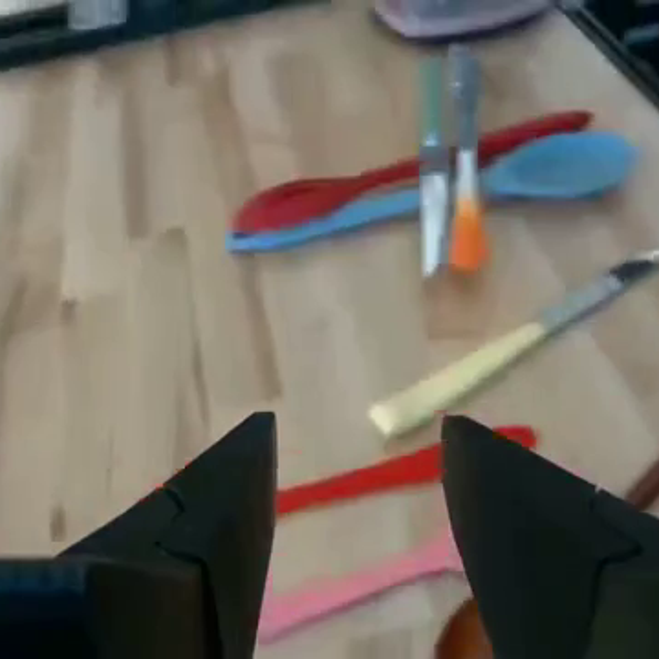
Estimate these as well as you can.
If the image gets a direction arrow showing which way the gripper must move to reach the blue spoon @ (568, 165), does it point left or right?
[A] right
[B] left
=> A
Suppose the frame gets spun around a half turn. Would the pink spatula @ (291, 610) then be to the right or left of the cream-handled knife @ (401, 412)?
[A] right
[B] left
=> A
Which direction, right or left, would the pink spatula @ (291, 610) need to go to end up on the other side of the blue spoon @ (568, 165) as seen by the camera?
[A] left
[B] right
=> B
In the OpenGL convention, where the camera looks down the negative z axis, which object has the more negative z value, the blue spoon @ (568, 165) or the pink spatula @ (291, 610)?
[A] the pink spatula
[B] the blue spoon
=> B
